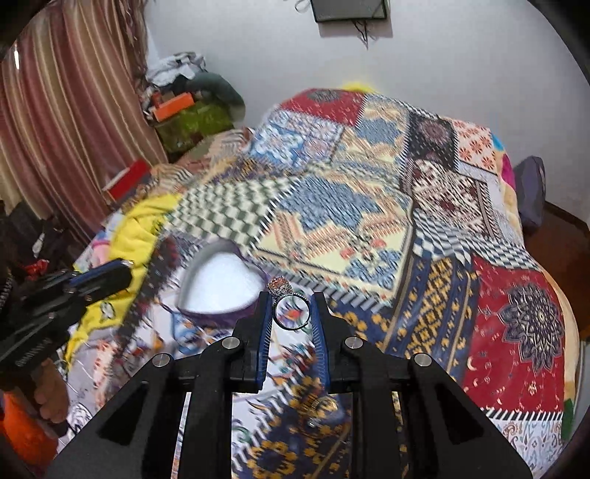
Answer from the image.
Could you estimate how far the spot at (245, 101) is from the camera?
About 143.2 centimeters.
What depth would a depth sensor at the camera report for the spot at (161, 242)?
About 34.8 centimeters.
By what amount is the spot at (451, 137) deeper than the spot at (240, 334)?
About 34.3 centimeters.
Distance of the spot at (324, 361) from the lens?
About 7.4 centimeters.
